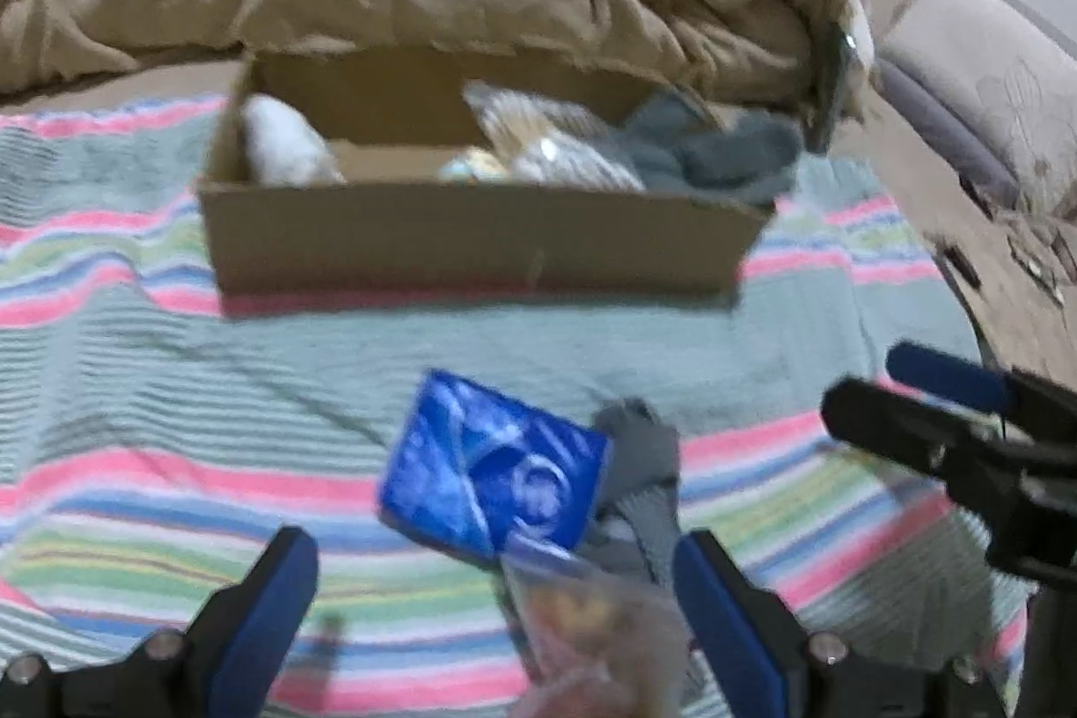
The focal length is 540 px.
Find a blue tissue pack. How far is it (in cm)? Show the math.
Location: (482, 465)
Edge pixels: (399, 441), (589, 518)
Size in pixels = √((589 - 399)² + (518 - 441)²) = 205 px
Physical size ≈ 7.3 cm
Depth = focal length × physical size / size in pixels = 540 × 7.3 / 205 = 19.2 cm
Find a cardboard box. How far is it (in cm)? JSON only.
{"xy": [399, 231], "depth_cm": 20.4}
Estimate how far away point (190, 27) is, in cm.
35.2
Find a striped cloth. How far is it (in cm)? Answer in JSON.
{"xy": [71, 445], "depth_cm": 16.4}
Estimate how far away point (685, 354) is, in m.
0.246
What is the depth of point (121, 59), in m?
0.344
